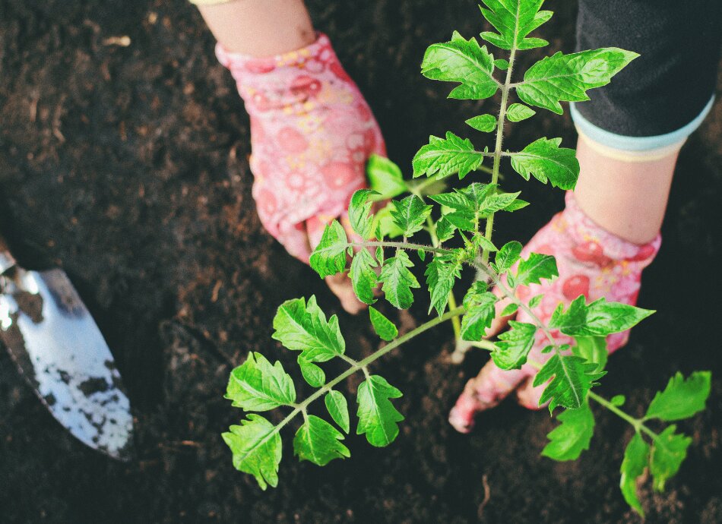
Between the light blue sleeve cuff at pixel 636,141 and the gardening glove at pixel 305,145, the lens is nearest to the light blue sleeve cuff.
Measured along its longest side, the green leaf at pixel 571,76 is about 0.06 m.
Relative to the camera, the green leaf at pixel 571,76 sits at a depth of 0.41 m.
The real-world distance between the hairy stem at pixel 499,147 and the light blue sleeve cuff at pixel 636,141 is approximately 0.15 m.
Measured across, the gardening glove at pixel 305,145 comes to 0.10 m.
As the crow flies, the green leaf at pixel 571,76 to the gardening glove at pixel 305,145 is 0.29 m.
